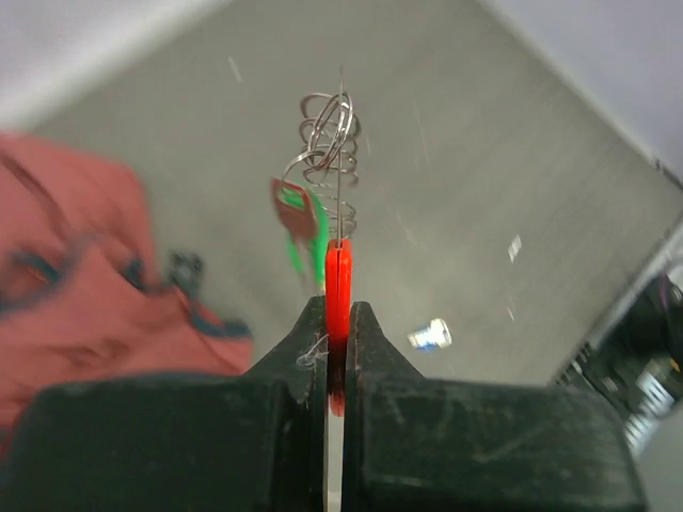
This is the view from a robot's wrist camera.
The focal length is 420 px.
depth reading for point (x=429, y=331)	20.8 inches
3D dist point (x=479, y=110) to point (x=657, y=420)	19.1 inches
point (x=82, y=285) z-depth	17.5 inches
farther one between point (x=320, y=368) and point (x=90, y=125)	point (x=90, y=125)
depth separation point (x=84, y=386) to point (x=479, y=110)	22.8 inches
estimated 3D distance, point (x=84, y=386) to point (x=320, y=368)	2.1 inches
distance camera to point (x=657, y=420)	21.4 inches
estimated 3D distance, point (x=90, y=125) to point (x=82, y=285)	8.6 inches
